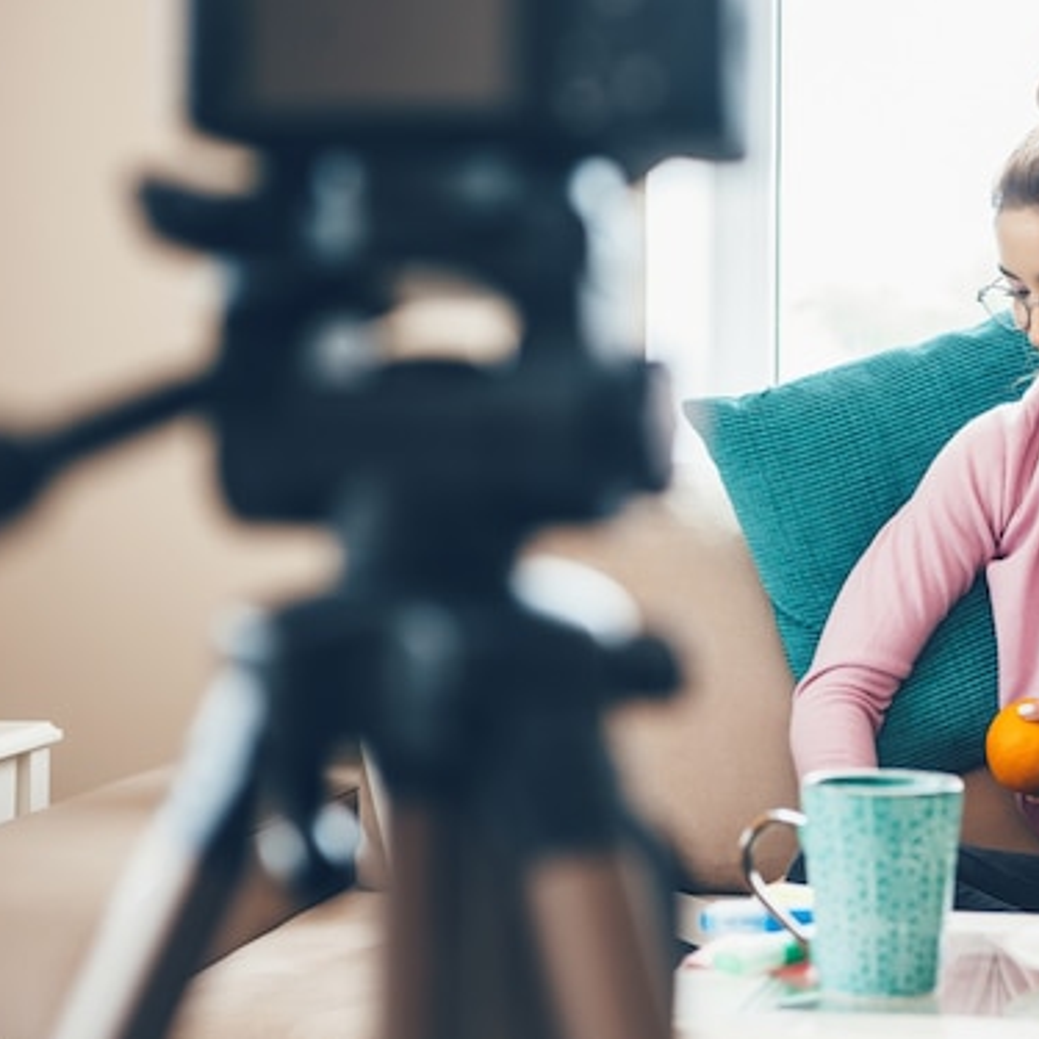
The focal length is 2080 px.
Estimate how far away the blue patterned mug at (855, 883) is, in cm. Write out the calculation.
Opposite edges: (852, 769), (852, 1002)
True size ≈ 12.9 cm
Size in the image = 1002 - 769 = 233 px
Distance from the camera = focal length · true size / size in the image = 2080 · 12.9 / 233 = 115.2 cm
